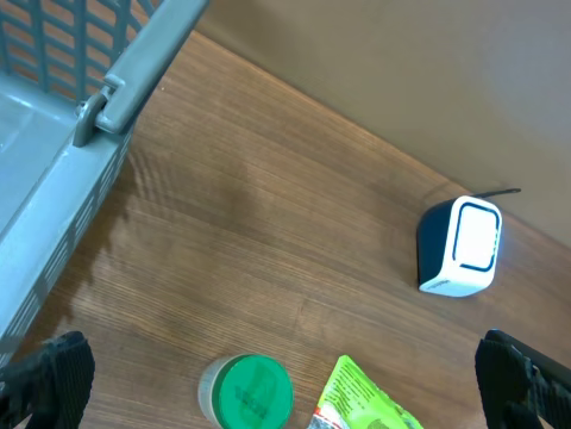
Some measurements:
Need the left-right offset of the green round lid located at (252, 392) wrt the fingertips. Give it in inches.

It's 1.1 inches to the left.

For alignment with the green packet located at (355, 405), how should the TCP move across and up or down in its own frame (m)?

The gripper should go 0.075 meters to the right and 0.294 meters down.

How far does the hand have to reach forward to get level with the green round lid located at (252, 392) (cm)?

That'd be 15.2 centimeters.

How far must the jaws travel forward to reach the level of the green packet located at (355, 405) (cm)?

Approx. 21.2 centimeters.

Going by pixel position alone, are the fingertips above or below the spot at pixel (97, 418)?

The fingertips appear above the spot at pixel (97, 418) in the picture.

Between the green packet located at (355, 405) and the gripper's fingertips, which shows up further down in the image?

In the image, the green packet located at (355, 405) appears further down.

